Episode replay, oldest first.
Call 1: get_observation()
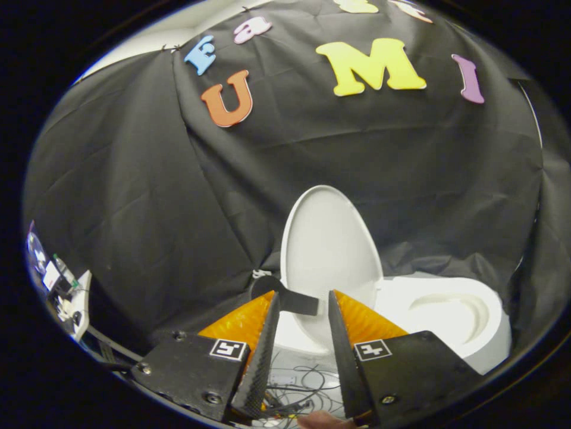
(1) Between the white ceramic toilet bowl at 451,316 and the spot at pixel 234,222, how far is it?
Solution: Estimated: 1431 millimetres.
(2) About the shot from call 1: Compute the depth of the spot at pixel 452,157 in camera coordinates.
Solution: It's 584 millimetres away.
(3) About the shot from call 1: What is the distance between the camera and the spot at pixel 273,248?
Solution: Roughly 1495 millimetres.
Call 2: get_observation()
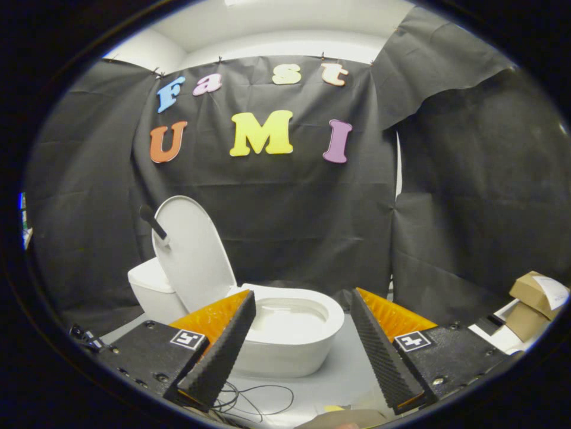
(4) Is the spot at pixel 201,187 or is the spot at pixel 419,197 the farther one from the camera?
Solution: Probably the spot at pixel 201,187.
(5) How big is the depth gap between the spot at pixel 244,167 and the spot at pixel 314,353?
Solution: I'd say 756 millimetres.
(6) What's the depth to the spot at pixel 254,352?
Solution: It's roughly 414 millimetres from the lens.
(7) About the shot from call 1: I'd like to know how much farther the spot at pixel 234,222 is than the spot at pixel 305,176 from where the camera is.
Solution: Depth difference is 392 millimetres.
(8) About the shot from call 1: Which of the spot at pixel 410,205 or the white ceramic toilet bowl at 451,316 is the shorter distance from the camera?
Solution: The white ceramic toilet bowl at 451,316 is in front.
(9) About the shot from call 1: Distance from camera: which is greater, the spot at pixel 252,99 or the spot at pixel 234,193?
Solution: The spot at pixel 234,193 is deeper.
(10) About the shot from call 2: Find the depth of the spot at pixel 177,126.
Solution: The spot at pixel 177,126 sits about 1199 millimetres away.
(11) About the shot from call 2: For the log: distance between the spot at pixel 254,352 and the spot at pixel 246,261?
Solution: The distance is about 903 millimetres.
